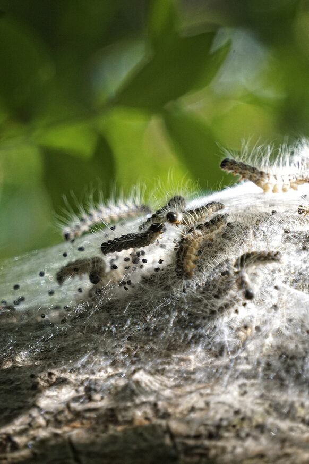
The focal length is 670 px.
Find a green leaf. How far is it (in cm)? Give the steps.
Location: (172, 73)
Edges: (120, 103), (225, 46)
Apparent size = sqrt((225 - 120)**2 + (103 - 46)**2) = 119 px
Physical size ~ 4.5 cm
Distance = focal length * physical size / apparent size = 670 * 4.5 / 119 = 25.3 cm
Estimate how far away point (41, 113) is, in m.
0.255
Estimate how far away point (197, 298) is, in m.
0.176
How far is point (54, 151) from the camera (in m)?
0.258
